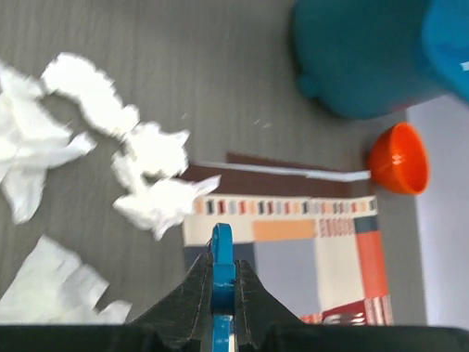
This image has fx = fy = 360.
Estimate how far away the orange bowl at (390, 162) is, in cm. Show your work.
Physical span ≈ 10.4 cm
Opposite edges: (398, 123), (398, 192)
Span in the image = 192 − 123 = 69 px
Depth = focal length × physical span / span in the image = 360 × 10.4 / 69 = 54.3 cm
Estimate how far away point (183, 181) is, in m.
0.35
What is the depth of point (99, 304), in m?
0.29
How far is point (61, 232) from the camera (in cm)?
28.1
